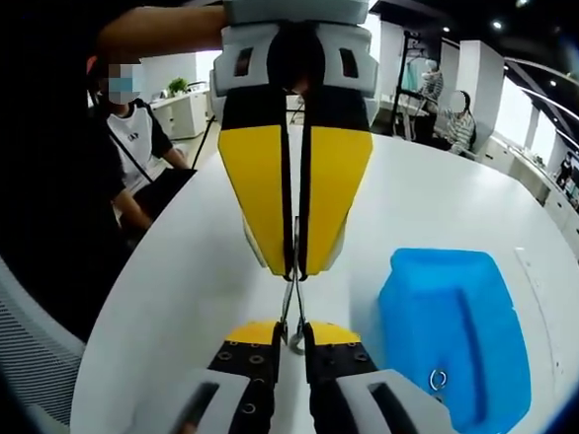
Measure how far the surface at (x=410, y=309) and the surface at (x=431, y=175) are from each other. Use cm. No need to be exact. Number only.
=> 38
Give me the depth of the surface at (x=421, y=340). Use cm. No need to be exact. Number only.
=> 12
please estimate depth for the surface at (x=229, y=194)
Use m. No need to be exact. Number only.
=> 0.28
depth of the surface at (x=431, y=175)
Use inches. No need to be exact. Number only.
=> 15
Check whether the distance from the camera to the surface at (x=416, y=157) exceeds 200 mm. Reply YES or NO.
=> YES
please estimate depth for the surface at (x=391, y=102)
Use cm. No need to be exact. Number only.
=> 158
